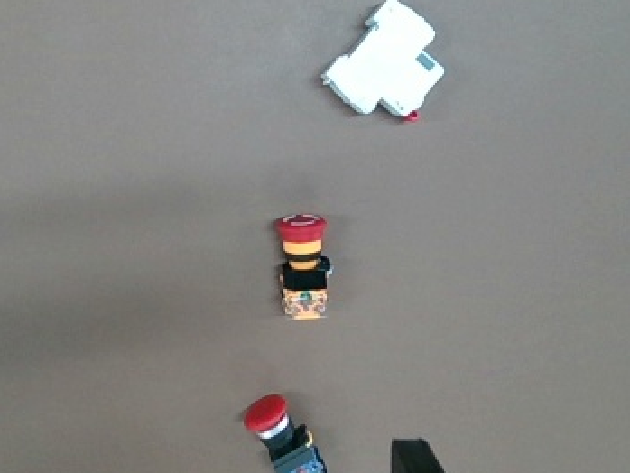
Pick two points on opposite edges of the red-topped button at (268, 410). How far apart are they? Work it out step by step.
Actual size ≈ 3.5 cm
Endpoints: (249, 430), (281, 398)
Size in pixels = √((281 - 249)² + (430 - 398)²) = 45 px
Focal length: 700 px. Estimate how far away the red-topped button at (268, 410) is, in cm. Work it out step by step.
Depth = focal length · actual size / size in pixels = 700 · 3.5 / 45 = 54.4 cm
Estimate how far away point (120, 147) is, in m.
0.55
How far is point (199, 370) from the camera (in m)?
0.57
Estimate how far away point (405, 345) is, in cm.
56.9
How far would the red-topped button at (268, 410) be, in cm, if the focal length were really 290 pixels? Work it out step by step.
Depth = focal length · actual size / size in pixels = 290 · 3.5 / 45 = 22.6 cm
